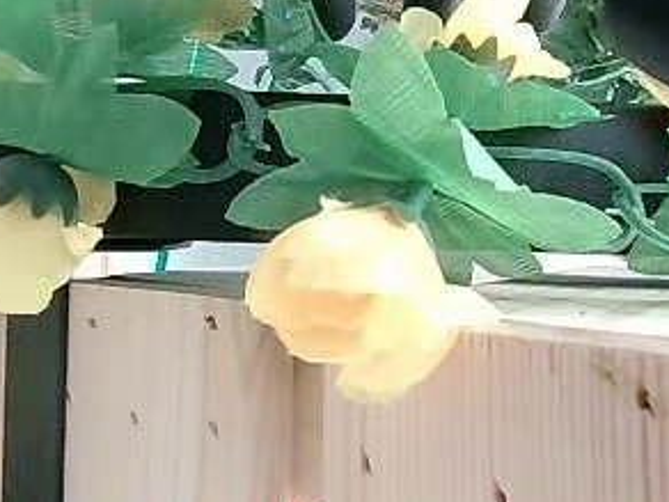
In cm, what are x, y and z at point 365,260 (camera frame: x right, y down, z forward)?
(0.7, 0.2, 15.1)

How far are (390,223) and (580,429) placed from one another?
6.0cm

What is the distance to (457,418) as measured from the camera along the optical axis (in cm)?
16.5

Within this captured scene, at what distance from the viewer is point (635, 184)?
8.15 inches

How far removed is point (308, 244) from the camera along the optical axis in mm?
153

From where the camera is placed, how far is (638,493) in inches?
5.48

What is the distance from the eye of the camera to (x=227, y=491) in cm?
22.2

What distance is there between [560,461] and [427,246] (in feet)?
0.18

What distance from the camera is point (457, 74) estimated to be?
172mm

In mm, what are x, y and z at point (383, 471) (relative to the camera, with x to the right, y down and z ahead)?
(13, 55, 178)

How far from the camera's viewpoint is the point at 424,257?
15.8 cm

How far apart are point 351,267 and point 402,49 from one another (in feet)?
0.16

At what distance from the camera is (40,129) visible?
0.22 meters

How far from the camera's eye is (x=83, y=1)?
20.1 centimetres

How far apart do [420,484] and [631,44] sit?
130 millimetres

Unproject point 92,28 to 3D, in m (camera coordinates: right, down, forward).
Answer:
(-0.064, -0.060, 0.202)

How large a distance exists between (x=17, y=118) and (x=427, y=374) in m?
0.14
